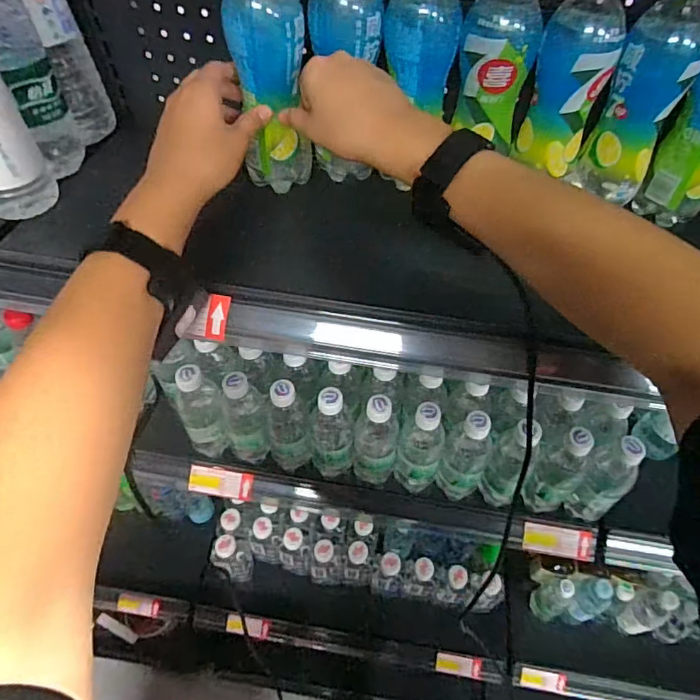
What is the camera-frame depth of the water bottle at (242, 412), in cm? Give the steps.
Opposite edges: (238, 370), (251, 465)
Actual size across the view ≈ 12.9 cm
Size in pixels = √((251 − 238)² + (465 − 370)²) = 96 px
Focal length ≈ 480 px
Distance from the camera = focal length × actual size / size in pixels = 480 × 12.9 / 96 = 64.5 cm
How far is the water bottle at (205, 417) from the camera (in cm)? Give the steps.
Opposite edges: (190, 363), (209, 458)
Actual size across the view ≈ 13.2 cm
Size in pixels = √((209 − 190)² + (458 − 363)²) = 97 px
Distance from the camera = focal length × actual size / size in pixels = 480 × 13.2 / 97 = 65.3 cm
